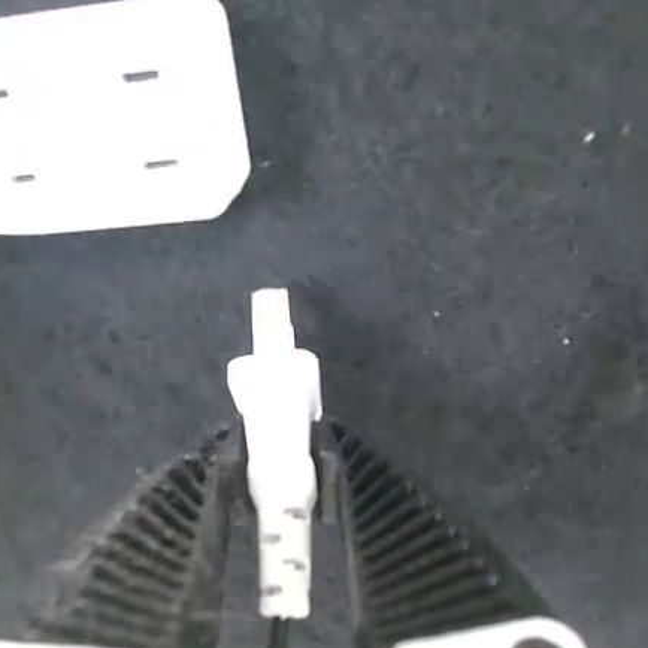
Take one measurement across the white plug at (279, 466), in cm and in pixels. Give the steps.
Actual span ≈ 5.7 cm
Endpoints: (267, 288), (290, 617)
Span in pixels = sqrt((290 - 267)^2 + (617 - 288)^2) = 330 px
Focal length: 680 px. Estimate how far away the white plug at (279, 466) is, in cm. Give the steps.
Distance from the camera = focal length * actual span / span in pixels = 680 * 5.7 / 330 = 11.7 cm
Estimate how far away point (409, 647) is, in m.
0.077
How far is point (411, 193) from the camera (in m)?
0.116
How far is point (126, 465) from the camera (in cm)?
14.9
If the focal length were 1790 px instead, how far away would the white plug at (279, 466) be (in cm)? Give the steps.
Distance from the camera = focal length * actual span / span in pixels = 1790 * 5.7 / 330 = 30.9 cm
